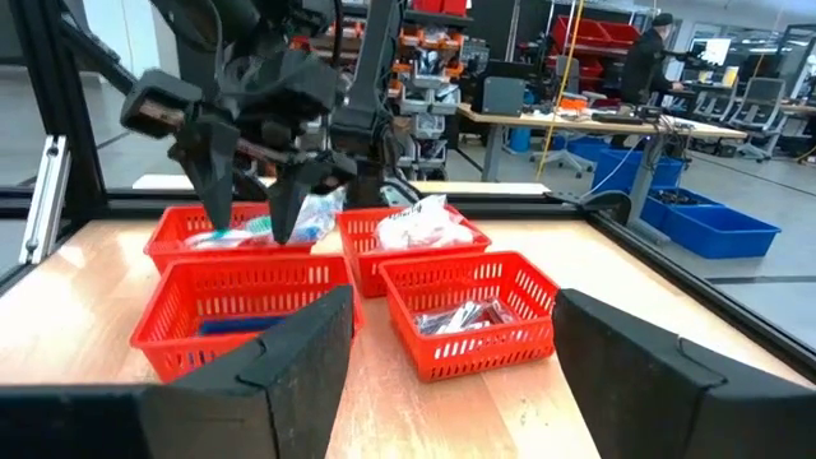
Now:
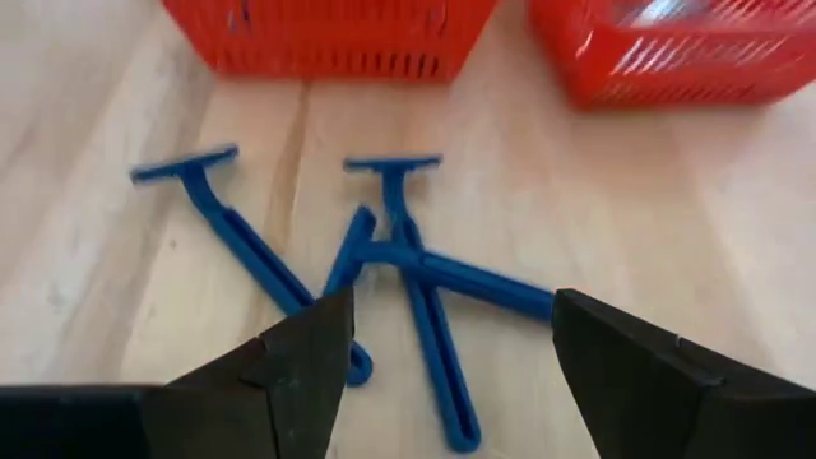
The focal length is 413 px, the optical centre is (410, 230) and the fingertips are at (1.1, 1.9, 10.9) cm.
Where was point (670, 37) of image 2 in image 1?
[465, 336]
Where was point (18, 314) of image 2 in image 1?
out of view
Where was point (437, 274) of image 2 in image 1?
out of view
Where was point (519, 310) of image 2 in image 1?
out of view
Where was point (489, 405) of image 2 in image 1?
out of view
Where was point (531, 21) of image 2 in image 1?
[392, 328]
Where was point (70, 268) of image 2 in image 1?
out of view
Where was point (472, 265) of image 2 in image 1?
out of view
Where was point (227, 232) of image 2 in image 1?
out of view
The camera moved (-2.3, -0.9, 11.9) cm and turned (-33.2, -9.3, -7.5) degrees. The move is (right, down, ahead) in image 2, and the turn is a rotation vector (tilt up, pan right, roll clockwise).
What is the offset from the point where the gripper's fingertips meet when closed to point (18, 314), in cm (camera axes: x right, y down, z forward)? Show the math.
In image 1: out of view, so can't triangulate
Depth by eye ≈ 14.1 cm
Right of the camera = (x - centre x) × depth / focal length = (18 - 410) × 14.1 / 413 = -13.4 cm
Down from the camera = (y - centre y) × depth / focal length = (314 - 230) × 14.1 / 413 = 2.9 cm
Offset = (right, down, depth) - fingertips = (-13.4, 2.9, 14.1) - (1.1, 1.9, 10.9) = (-14.5, 1.0, 3.2) cm
Between the fingers? no
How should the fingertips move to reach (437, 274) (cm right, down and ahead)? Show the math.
In image 1: out of view, so can't triangulate
Depth by eye ≈ 14.8 cm
Right of the camera = (x - centre x) × depth / focal length = (437 - 410) × 14.8 / 413 = 1.0 cm
Down from the camera = (y - centre y) × depth / focal length = (274 - 230) × 14.8 / 413 = 1.6 cm
Offset = (right, down, depth) - fingertips = (1.0, 1.6, 14.8) - (1.1, 1.9, 10.9) = (-0.1, -0.3, 3.9) cm
Between the fingers? no
